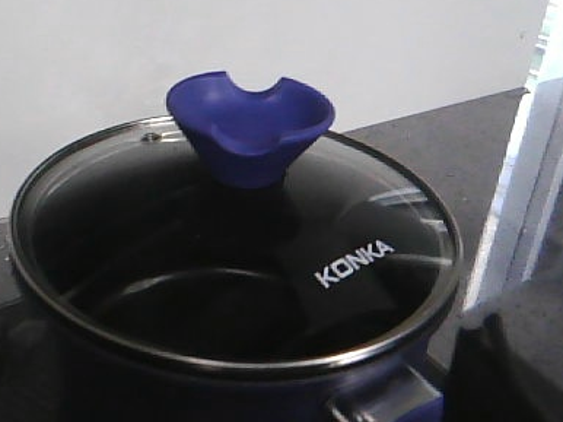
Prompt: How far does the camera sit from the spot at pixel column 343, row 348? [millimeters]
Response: 204mm from the camera.

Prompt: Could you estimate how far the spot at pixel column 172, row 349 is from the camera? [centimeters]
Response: The spot at pixel column 172, row 349 sits about 20.0cm away.

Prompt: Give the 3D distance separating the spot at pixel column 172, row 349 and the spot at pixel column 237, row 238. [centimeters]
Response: About 5.1cm.

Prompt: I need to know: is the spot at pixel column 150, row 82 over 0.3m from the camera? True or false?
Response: true

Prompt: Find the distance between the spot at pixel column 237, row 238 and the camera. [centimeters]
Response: It's about 23.9cm away.

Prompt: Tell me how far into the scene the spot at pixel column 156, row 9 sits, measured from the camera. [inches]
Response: 19.7in, roughly.

